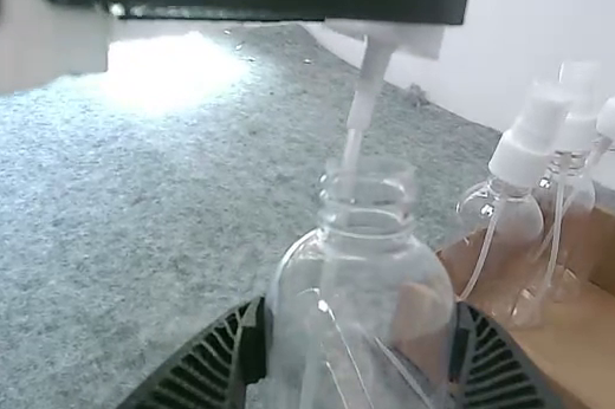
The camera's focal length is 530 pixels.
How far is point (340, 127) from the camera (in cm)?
50.8
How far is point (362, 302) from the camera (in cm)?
11.4
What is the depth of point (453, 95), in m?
0.607
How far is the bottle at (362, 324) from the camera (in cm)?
12.0
